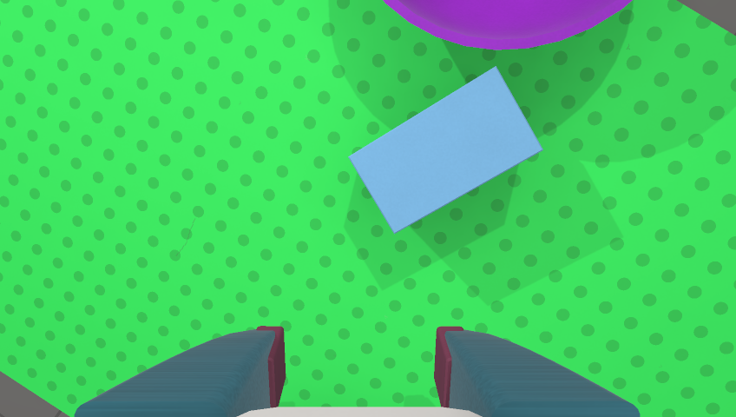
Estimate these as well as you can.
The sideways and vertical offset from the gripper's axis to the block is 1.1 inches right and 2.2 inches up.
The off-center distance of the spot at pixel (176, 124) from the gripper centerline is 3.0 inches left.
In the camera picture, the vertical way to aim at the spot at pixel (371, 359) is down.
